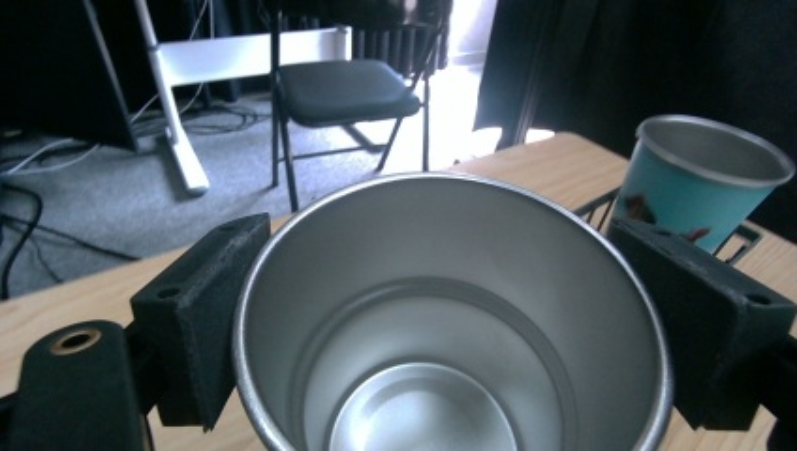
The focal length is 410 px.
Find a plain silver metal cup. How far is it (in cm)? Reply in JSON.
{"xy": [452, 320], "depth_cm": 11.1}
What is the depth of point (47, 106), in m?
1.38
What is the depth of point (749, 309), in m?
0.06
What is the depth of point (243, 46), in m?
1.60
